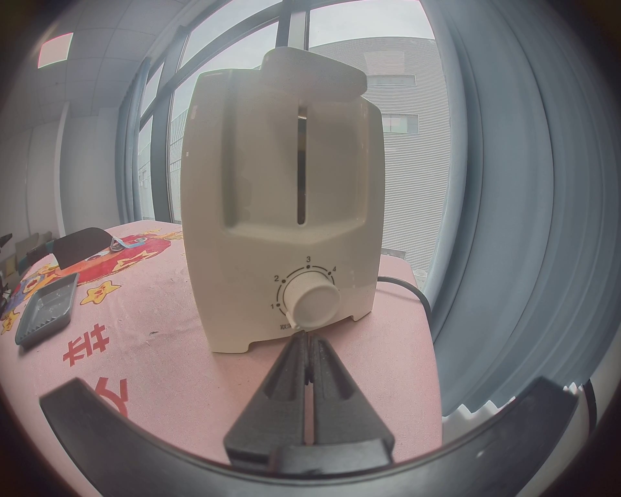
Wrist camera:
Which one is more in the foreground, the point at (379,142) or the point at (452,341)?
(A) the point at (452,341)
(B) the point at (379,142)
B
Quick one: the point at (425,333) nearer the lens than the point at (422,111)?
(A) Yes
(B) No
A
Pick the farther one: the point at (262,158) or the point at (192,348).
(A) the point at (192,348)
(B) the point at (262,158)
A
